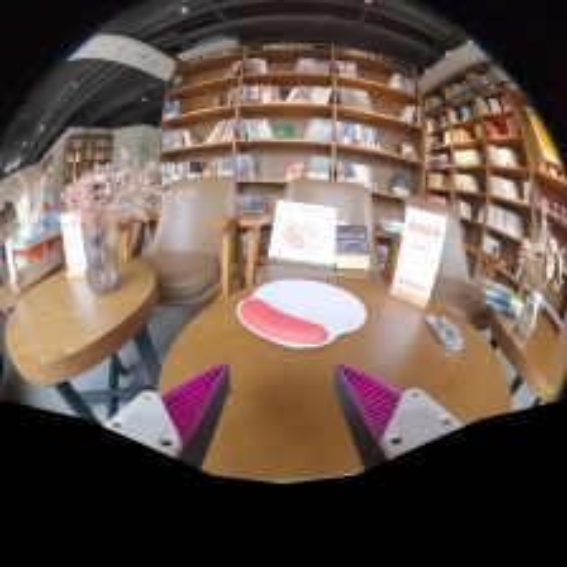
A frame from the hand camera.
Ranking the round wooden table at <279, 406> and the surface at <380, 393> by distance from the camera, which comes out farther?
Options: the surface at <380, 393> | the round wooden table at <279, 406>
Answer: the round wooden table at <279, 406>
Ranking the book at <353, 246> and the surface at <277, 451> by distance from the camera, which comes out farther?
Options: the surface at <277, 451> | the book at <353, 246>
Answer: the book at <353, 246>
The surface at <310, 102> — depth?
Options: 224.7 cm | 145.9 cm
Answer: 145.9 cm
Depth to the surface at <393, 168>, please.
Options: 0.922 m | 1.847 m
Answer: 1.847 m
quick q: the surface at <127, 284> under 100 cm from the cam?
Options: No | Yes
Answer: Yes
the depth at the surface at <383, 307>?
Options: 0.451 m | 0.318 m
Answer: 0.451 m
